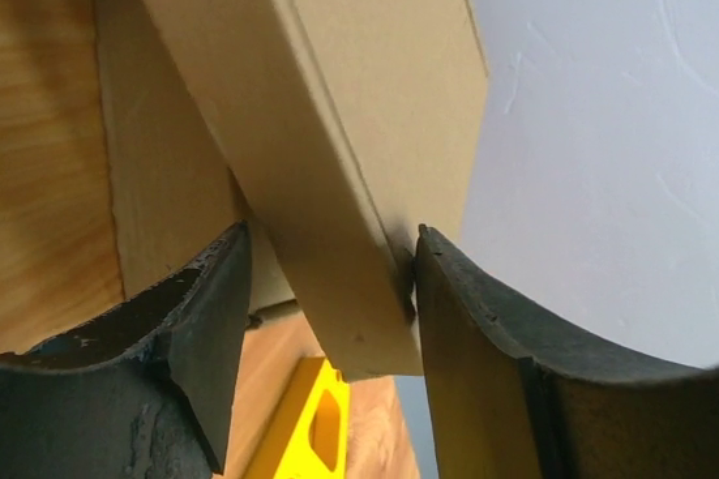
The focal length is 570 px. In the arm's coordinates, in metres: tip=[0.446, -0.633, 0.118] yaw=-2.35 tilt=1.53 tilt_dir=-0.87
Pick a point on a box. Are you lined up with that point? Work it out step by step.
Box: at (337, 50)
Where the gripper would land, going straight down: (333, 238)
Offset right in the picture ≈ -0.039 m
Offset up in the picture ≈ 0.025 m
Picture right, in the arm's axes = (cos(yaw), sin(yaw)) = (cos(-2.35), sin(-2.35)) = (-0.703, -0.711)
Picture up, in the arm's axes = (-sin(yaw), cos(yaw)) = (0.711, -0.703)
Move = offset right × picture right + offset up × picture up = -0.039 × (-0.703, -0.711) + 0.025 × (0.711, -0.703) = (0.045, 0.010) m
Goal = tip + move = (0.446, -0.633) + (0.045, 0.010) = (0.491, -0.623) m
Length of the move = √(0.045² + 0.010²) = 0.046 m
Lined up (within 0.02 m)? 0.046 ≥ 0.02, so no
